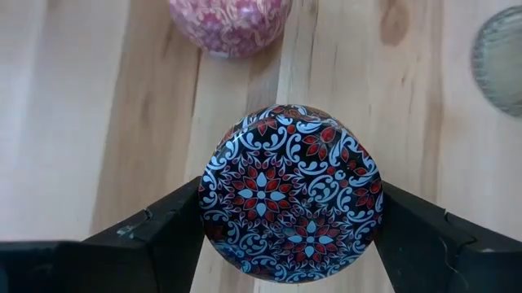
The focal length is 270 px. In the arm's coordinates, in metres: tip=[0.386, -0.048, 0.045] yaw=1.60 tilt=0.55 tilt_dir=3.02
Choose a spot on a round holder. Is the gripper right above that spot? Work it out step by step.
Round holder: pixel (289, 191)
Spot straight below the gripper: (287, 195)
Offset right in the image ≈ -0.004 m
Offset up in the image ≈ 0.001 m
Image right, in the arm's axes = (cos(yaw), sin(yaw)) = (cos(1.60), sin(1.60)) = (-0.029, 1.000)
Image up, in the arm's axes = (-sin(yaw), cos(yaw)) = (-1.000, -0.029)
Move = offset right × image right + offset up × image up = -0.004 × (-0.029, 1.000) + 0.001 × (-1.000, -0.029) = (-0.001, -0.004) m
New position = tip + move = (0.386, -0.048) + (-0.001, -0.004) = (0.385, -0.052) m
Length of the move = √((-0.001)² + (-0.004)²) = 0.004 m
Lined up (within 0.02 m)? 0.004 < 0.02, so yes
